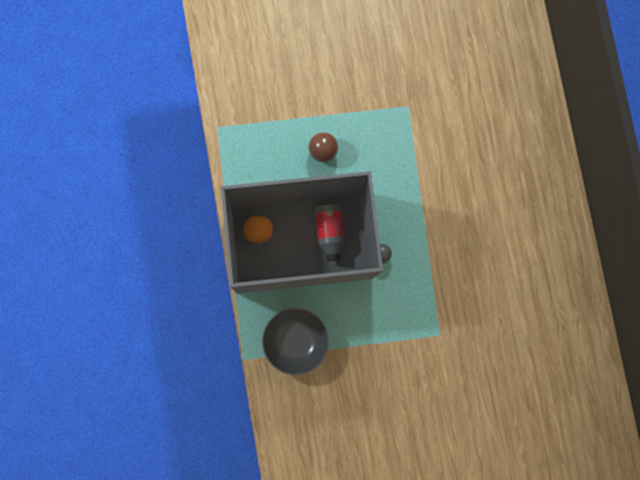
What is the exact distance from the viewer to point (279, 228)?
6.127 feet

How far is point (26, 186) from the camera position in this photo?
249.3cm

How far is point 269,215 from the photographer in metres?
1.870

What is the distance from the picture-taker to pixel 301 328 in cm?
184.1

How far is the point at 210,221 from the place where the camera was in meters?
2.501

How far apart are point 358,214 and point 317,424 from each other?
1.541 ft

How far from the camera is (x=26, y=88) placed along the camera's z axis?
2529mm

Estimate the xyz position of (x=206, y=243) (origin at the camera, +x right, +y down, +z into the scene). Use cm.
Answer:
(-33.7, 1.0, 249.2)

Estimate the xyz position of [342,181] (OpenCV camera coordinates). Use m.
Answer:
(0.046, -0.119, 1.712)

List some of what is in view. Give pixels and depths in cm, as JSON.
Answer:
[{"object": "bottle", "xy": [330, 230], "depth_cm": 181.4}]

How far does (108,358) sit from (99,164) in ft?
1.889

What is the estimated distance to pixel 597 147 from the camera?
1797 millimetres

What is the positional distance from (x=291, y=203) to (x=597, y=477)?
899mm

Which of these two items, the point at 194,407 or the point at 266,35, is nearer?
the point at 266,35

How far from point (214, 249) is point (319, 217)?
73.8 centimetres

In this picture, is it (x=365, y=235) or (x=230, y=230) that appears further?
(x=365, y=235)

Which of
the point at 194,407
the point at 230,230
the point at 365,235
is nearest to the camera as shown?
the point at 230,230

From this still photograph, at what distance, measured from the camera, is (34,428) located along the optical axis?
240.9 centimetres
